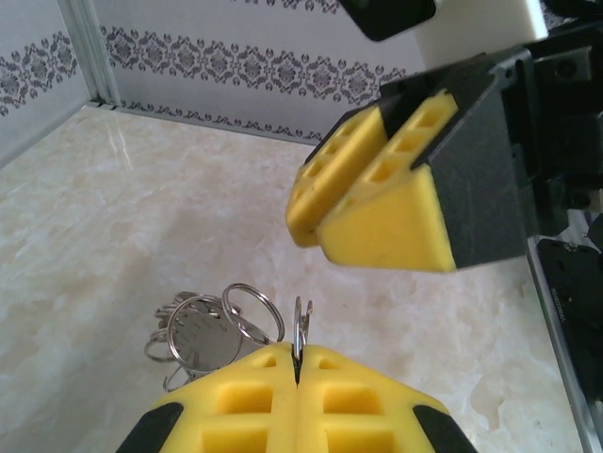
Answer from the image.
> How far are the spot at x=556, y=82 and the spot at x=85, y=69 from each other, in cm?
75.7
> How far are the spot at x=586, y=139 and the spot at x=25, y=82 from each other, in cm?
70.2
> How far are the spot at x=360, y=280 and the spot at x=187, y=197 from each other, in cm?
24.9
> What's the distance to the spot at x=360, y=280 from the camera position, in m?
0.409
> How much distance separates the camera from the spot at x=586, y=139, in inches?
4.5
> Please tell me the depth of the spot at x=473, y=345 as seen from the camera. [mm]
359
